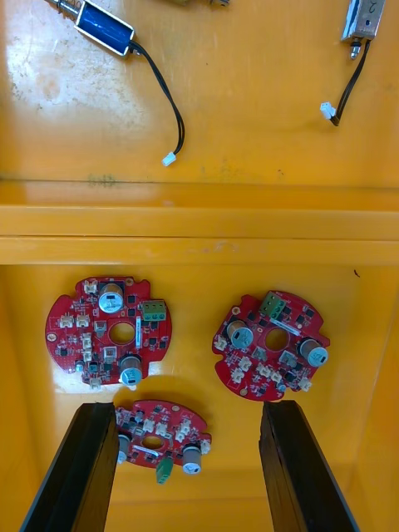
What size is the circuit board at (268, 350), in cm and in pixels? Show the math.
Physical span ≈ 9.1 cm
Edge pixels: (241, 396), (301, 298)
Span in pixels = √((301 − 241)² + (396 − 298)²) = 115 px
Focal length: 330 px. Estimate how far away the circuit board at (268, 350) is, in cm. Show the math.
Depth = focal length × physical span / span in pixels = 330 × 9.1 / 115 = 26.1 cm
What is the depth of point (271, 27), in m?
0.19
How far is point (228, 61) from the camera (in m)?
0.20
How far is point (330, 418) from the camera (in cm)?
29.4
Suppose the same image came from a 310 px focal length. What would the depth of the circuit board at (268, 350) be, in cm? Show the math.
Depth = focal length × physical span / span in pixels = 310 × 9.1 / 115 = 24.5 cm
